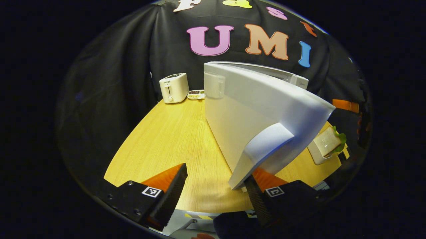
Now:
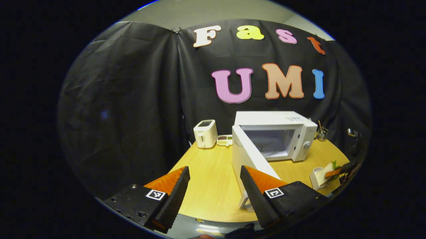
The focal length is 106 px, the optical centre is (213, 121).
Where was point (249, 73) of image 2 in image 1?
[229, 29]
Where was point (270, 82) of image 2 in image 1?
[251, 38]
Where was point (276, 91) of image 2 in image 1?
[258, 48]
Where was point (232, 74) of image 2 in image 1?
[210, 30]
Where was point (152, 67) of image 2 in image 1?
[125, 28]
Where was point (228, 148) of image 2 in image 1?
[200, 102]
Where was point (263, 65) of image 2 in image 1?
[246, 25]
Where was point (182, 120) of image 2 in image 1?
[150, 78]
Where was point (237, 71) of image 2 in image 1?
[216, 27]
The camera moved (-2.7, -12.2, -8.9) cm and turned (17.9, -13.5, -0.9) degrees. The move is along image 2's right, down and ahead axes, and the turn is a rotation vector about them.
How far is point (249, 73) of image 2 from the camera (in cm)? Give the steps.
In image 1: (229, 29)
Lens distortion: too large to triangulate
Depth ~ 65.8 cm
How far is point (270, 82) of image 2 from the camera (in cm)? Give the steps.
In image 1: (251, 38)
Lens distortion: too large to triangulate
Depth ~ 62.9 cm
